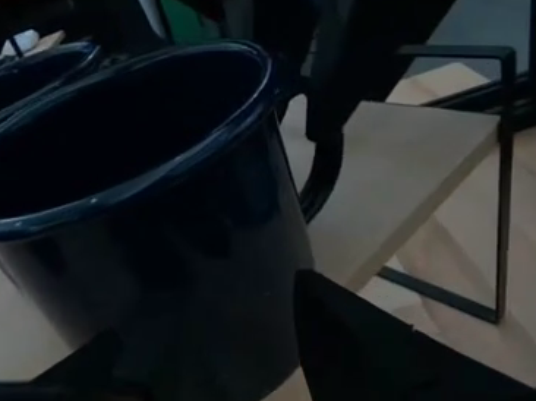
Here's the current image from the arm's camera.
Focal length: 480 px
Operator: For pointing straight at the dark mug at (123, 195), is the needed shift up or down in the camera frame?
Robot: up
Operator: I need to line up with the dark mug at (123, 195). How far sideways? Round it.
Robot: left by 3 cm
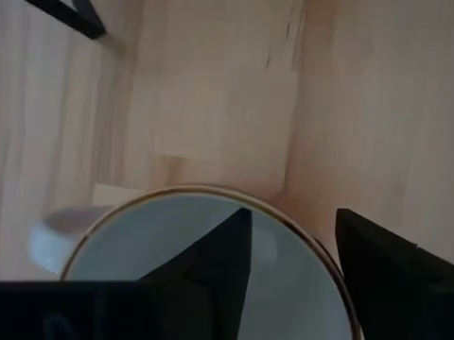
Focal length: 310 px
Operator: For pointing straight at the handle, is the needed shift up or down in the camera frame?
Robot: down
Operator: I need to line up with the handle. How far sideways? Round it.
Robot: left by 16 cm
